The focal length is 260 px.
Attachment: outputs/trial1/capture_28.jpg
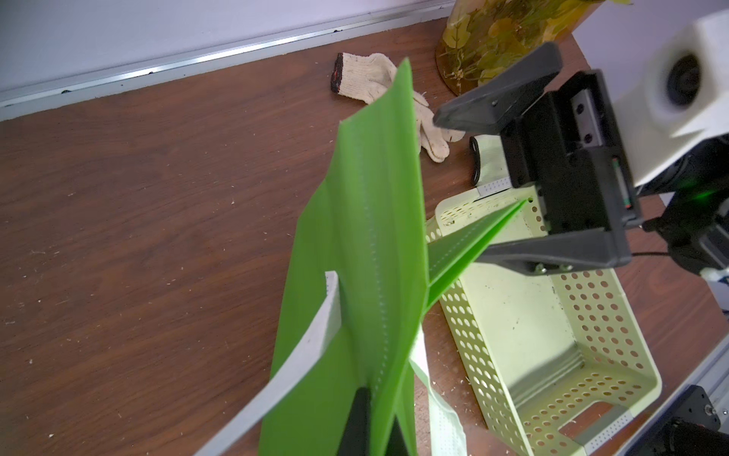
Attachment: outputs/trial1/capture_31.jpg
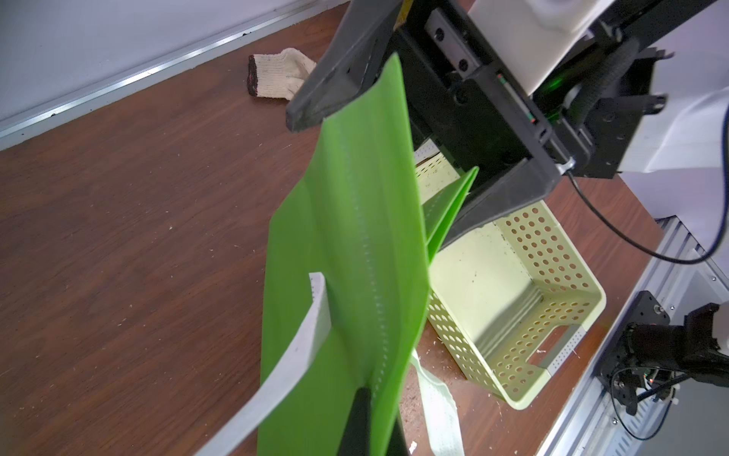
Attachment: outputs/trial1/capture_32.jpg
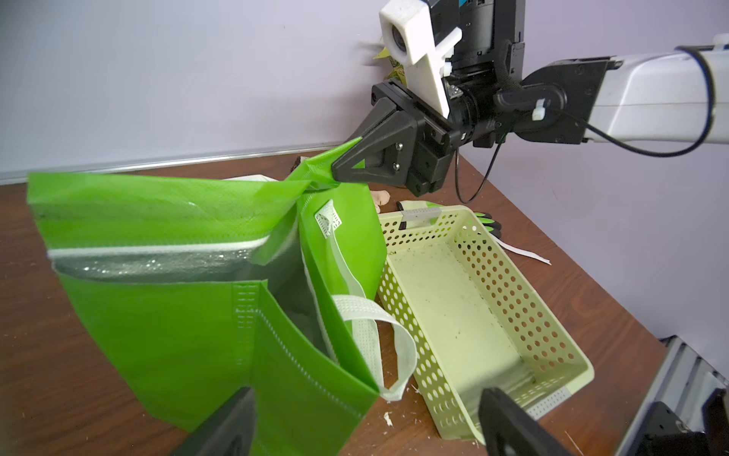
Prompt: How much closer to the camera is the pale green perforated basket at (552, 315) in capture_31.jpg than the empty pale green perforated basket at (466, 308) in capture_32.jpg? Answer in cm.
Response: 5.8

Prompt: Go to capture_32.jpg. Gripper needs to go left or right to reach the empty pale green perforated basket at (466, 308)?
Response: right

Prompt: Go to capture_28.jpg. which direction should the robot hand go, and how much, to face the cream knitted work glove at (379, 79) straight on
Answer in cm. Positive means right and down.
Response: [+2.2, -12.4]

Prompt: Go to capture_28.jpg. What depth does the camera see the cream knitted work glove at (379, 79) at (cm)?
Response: 38.6

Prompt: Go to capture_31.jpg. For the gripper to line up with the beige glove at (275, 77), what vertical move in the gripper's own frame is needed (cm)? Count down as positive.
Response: -12.5

